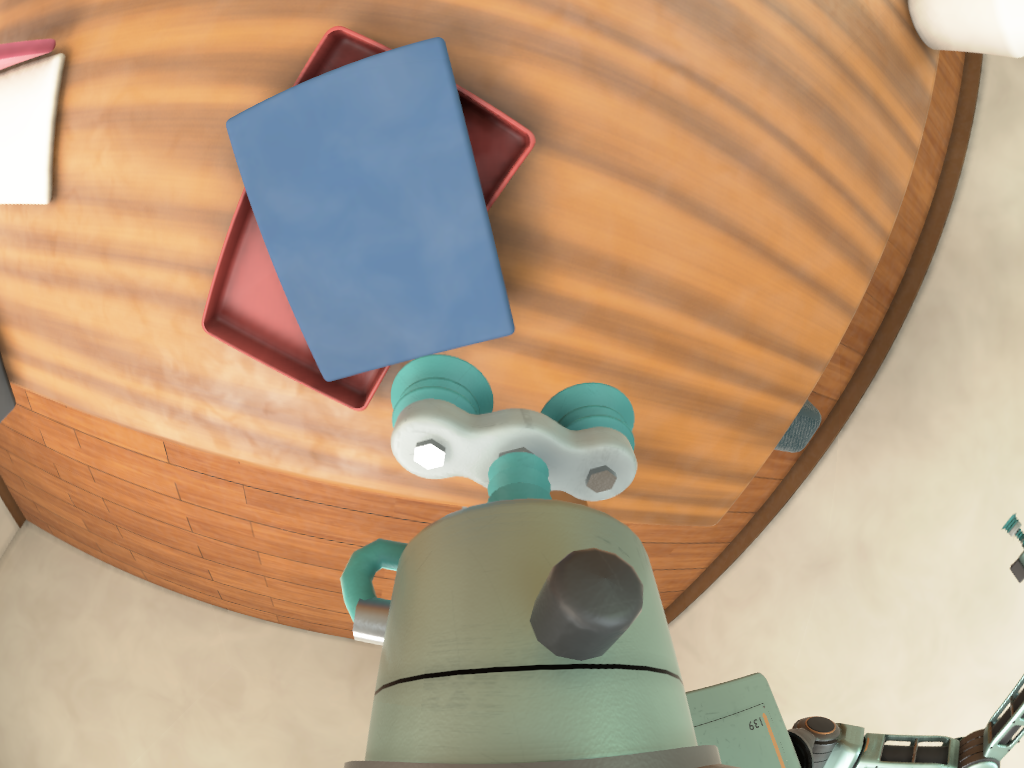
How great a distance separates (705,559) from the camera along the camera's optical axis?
2012 mm

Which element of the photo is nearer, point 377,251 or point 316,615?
point 377,251

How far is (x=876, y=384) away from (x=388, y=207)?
1966 mm

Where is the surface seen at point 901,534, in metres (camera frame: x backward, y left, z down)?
(-1.037, -1.507, 0.582)

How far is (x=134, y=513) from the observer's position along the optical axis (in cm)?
145.0

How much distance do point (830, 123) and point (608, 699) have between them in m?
0.39

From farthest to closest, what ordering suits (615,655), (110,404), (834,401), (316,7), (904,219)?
(834,401), (904,219), (110,404), (316,7), (615,655)

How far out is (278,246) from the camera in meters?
0.20

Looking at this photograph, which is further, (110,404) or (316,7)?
(110,404)

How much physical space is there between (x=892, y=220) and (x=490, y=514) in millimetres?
455

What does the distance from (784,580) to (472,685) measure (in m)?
2.19

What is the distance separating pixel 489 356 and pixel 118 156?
33.5cm

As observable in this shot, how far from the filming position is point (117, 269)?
0.718 ft

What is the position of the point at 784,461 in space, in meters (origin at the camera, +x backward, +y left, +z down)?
(-1.651, -1.280, 0.364)

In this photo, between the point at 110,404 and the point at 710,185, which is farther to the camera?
the point at 110,404

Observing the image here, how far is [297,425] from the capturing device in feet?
1.03

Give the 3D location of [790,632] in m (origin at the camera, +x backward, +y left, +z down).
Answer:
(-1.397, -1.298, 1.158)

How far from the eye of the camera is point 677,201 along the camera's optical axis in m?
0.25

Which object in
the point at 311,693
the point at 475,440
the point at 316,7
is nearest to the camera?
the point at 475,440

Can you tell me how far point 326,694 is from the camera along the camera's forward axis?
5.831ft

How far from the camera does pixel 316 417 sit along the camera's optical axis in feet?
1.03

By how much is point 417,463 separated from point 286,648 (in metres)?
2.75

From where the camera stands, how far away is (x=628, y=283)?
0.920 feet
